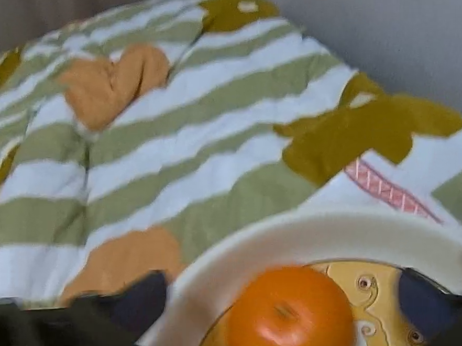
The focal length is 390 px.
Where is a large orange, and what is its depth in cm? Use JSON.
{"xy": [289, 325], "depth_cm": 15.2}
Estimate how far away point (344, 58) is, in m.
0.94
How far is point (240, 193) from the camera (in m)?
0.44
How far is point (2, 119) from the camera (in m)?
0.62
